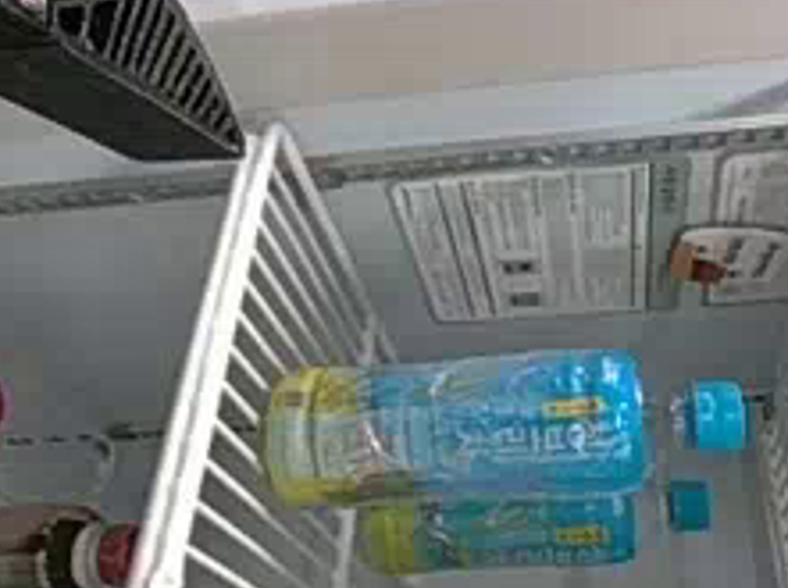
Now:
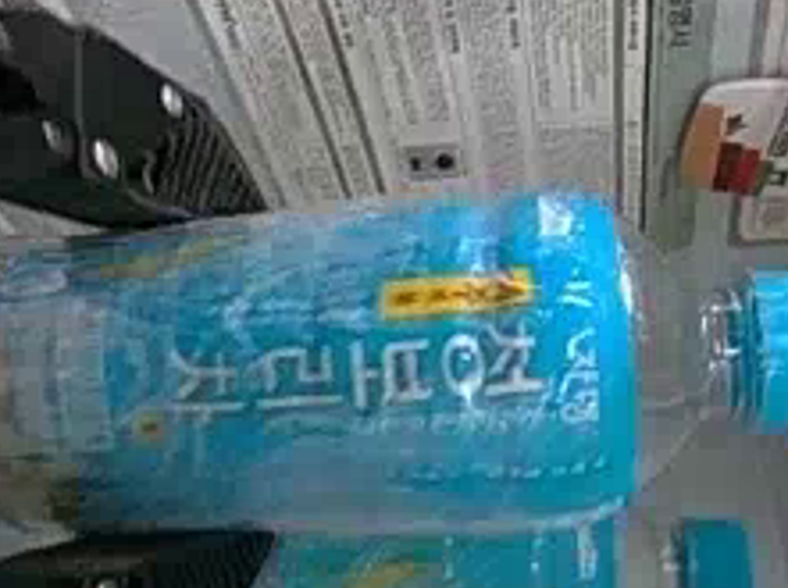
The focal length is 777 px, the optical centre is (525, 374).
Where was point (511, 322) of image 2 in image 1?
[595, 418]
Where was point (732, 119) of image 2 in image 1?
[699, 248]
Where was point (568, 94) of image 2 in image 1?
[602, 234]
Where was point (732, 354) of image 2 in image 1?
[684, 421]
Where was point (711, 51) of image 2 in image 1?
[686, 213]
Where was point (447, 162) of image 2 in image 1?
[527, 267]
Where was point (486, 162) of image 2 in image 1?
[551, 268]
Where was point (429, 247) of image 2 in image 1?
[560, 386]
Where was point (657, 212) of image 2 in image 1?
[657, 288]
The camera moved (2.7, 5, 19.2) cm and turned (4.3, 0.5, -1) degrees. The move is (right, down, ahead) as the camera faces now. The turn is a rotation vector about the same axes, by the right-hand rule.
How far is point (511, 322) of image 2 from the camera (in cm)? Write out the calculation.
In image 1: (595, 418)
Lens distortion: small
Corrected for the turn = (595, 418) rotated by (-4.3, -0.5, 1) degrees = (587, 478)
Disparity in y = 478 − 322 = 156 px
Pixels from centre = 478 − 374 = 104 px
Depth = (focal length × move down − pixels from centre × move ahead) / disparity = (777 × 5 − 104 × 19.2) / 156 = (3885 − 1996.8) / 156 = 1888.2 / 156 = 12.1 cm
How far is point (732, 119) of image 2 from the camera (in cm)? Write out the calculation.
In image 1: (699, 248)
Lens distortion: small
Corrected for the turn = (699, 248) rotated by (-4.3, -0.5, 1) degrees = (692, 310)
Disparity in y = 310 − 119 = 191 px
Pixels from centre = 310 − 374 = -64 px
Depth = (focal length × move down − pixels from centre × move ahead) / disparity = (777 × 5 − (-64) × 19.2) / 191 = (3885 − (-1228.8)) / 191 = 5113.8 / 191 = 26.8 cm
